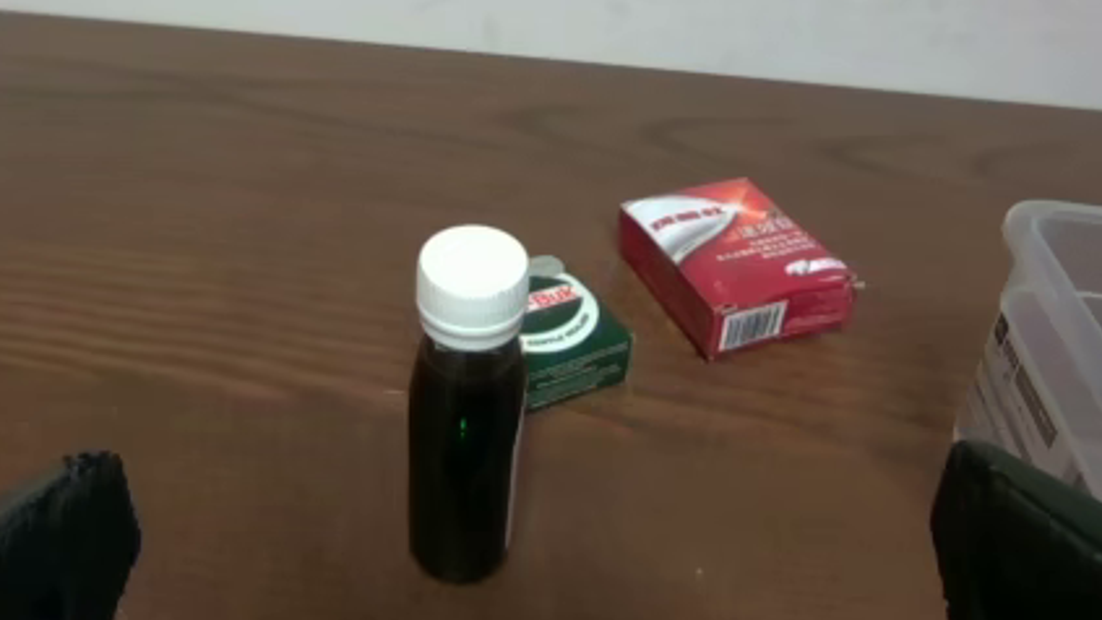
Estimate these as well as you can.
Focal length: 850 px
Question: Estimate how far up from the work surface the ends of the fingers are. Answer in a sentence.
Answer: The tips are 16.5 cm up.

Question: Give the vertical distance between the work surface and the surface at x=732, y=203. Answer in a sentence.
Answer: It's 3.4 cm up.

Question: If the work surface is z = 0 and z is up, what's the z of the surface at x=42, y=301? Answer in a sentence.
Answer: Its height is 0.0 cm.

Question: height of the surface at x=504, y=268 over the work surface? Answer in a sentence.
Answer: Its height is 11.2 cm.

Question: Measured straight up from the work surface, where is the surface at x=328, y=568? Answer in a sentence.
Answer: It's 0.0 cm up.

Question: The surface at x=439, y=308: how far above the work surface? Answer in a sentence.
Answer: Its height is 10.5 cm.

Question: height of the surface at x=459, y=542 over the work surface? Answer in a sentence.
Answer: Its height is 2.3 cm.

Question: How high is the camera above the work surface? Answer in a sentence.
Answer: The camera is at 24.4 cm.

